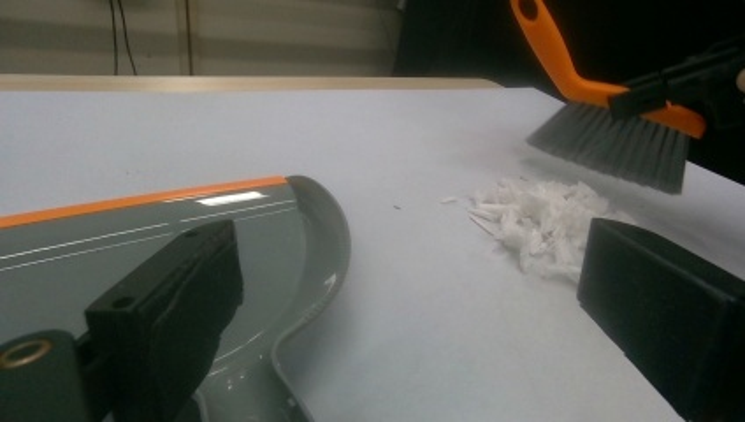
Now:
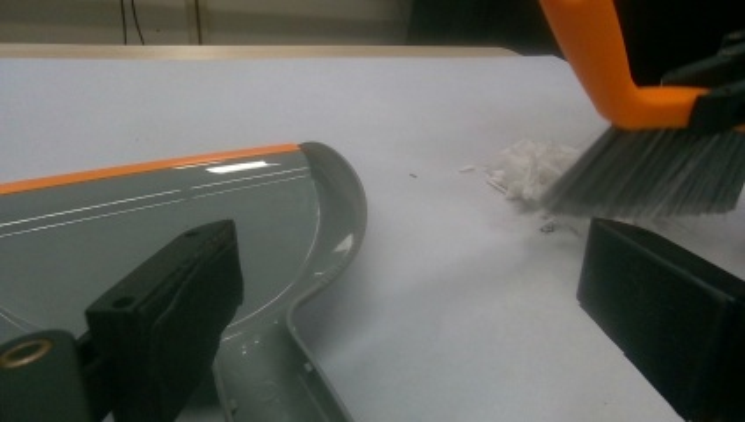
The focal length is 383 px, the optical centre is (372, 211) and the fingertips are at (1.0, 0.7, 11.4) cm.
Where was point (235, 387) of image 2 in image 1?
[220, 421]
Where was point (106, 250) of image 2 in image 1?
[98, 284]
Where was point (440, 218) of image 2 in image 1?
[422, 250]
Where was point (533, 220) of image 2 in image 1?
[513, 250]
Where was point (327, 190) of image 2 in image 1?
[313, 223]
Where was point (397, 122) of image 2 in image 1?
[382, 154]
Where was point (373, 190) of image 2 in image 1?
[357, 222]
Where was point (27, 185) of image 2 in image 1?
[23, 219]
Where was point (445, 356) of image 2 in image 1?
[425, 387]
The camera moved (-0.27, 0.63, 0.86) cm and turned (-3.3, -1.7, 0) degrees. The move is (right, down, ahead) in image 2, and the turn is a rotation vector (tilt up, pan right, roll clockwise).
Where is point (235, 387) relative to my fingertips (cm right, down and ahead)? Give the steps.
Same point in image 1: (220, 421)
Lens distortion: small
Corrected for the turn = (220, 421) rotated by (3.3, 1.7, 0) degrees = (237, 391)
Disparity in y = 391 - 387 = 4 px, too small to triangulate
Depth ≈ 11.9 cm
Right of the camera = (x - centre x) × depth / focal length = (235 - 372) × 11.9 / 383 = -4.3 cm
Down from the camera = (y - centre y) × depth / focal length = (387 - 211) × 11.9 / 383 = 5.5 cm
From the fingertips = (right, down, depth) - fingertips = (-4.3, 5.5, 11.9) - (1.0, 0.7, 11.4) = (-5.3, 4.8, 0.5) cm
Between the fingers? no
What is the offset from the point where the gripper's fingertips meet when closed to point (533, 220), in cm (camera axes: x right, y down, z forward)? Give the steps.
Same point in image 1: (513, 250)
Lens distortion: small
Corrected for the turn = (513, 250) rotated by (3.3, 1.7, 0) degrees = (525, 228)
Disparity in x = 525 - 533 = -8 px, too small to triangulate
Depth ≈ 25.9 cm
Right of the camera = (x - centre x) × depth / focal length = (533 - 372) × 25.9 / 383 = 10.9 cm
Down from the camera = (y - centre y) × depth / focal length = (220 - 211) × 25.9 / 383 = 0.6 cm
From the fingertips = (right, down, depth) - fingertips = (10.9, 0.6, 25.9) - (1.0, 0.7, 11.4) = (9.9, -0.1, 14.5) cm
Between the fingers? no
